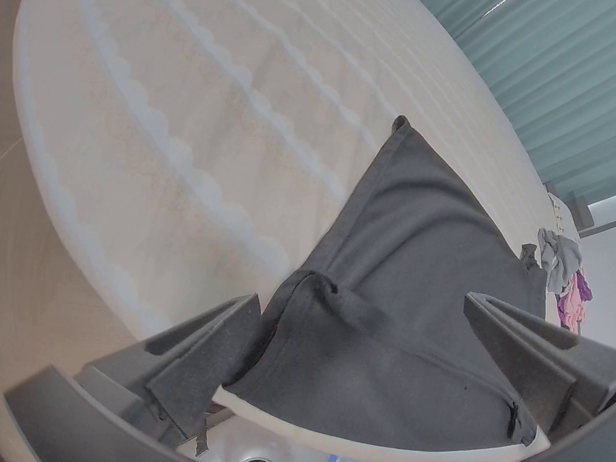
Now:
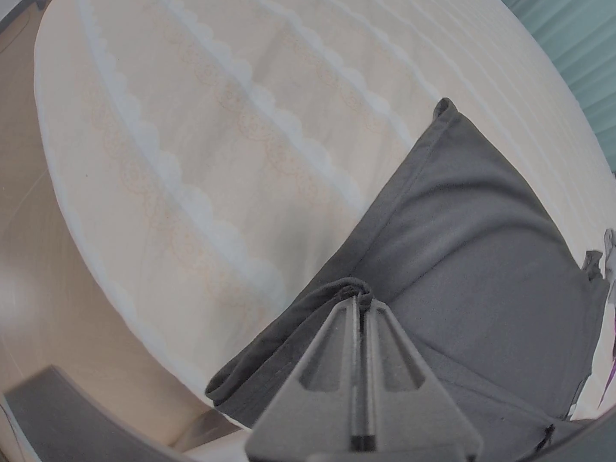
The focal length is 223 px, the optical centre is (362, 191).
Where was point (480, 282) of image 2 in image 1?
[436, 261]
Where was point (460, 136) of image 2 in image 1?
[413, 146]
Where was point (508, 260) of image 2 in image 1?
[456, 246]
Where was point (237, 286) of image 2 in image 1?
[246, 261]
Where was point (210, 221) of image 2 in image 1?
[220, 203]
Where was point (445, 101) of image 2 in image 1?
[401, 118]
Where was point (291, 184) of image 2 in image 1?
[288, 175]
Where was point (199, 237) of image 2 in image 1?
[210, 217]
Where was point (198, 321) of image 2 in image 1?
[209, 297]
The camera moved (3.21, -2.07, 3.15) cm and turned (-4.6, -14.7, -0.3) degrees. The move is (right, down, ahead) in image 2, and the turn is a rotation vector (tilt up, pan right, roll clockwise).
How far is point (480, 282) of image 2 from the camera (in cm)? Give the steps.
Same point in image 1: (436, 261)
Lens distortion: too large to triangulate
Depth by eye ~ 17.1 cm
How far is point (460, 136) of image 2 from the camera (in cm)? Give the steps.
Same point in image 1: (413, 146)
Lens distortion: too large to triangulate
Depth by eye ~ 20.7 cm
